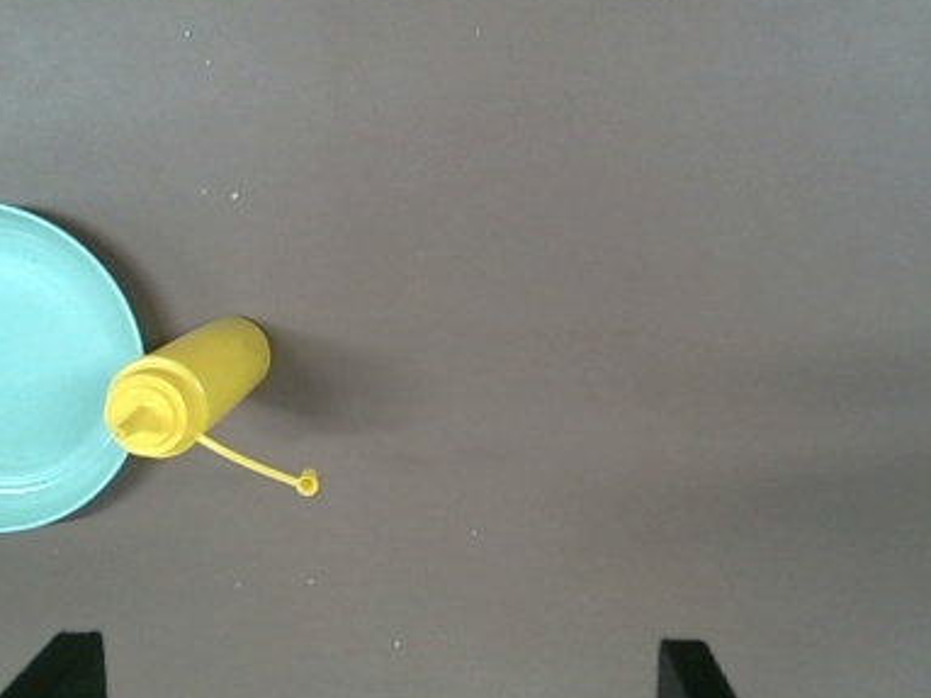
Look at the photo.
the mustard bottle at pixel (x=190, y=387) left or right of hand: left
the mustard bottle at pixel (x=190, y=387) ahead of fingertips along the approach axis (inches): 10.4
